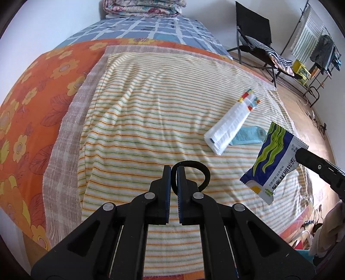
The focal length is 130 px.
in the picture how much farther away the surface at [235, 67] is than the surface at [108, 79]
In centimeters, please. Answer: roughly 15.1 cm
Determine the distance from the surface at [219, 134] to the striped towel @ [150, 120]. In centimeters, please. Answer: roughly 11.1 cm
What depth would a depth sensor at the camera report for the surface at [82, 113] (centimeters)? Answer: roughly 18.8 cm
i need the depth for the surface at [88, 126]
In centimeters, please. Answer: roughly 17.3 cm
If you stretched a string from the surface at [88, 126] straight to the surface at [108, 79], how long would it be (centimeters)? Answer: roughly 11.6 cm
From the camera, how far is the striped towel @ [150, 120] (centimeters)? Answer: roughly 20.4 cm
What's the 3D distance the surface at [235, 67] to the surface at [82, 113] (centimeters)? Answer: roughly 46.5 cm
